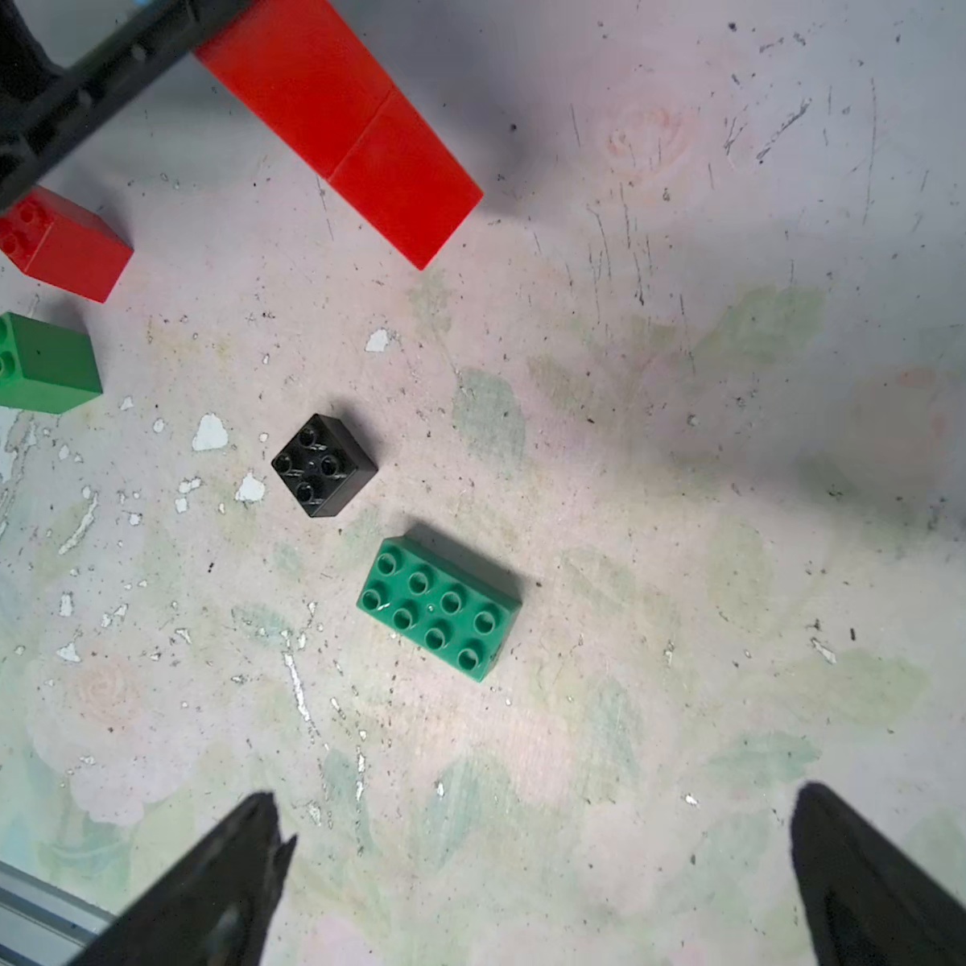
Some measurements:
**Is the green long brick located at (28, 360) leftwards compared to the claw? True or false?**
True.

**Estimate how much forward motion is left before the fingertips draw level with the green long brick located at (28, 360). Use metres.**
Roughly 0.200 m.

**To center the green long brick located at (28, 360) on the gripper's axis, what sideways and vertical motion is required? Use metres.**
0.242 m left and 0.026 m up.

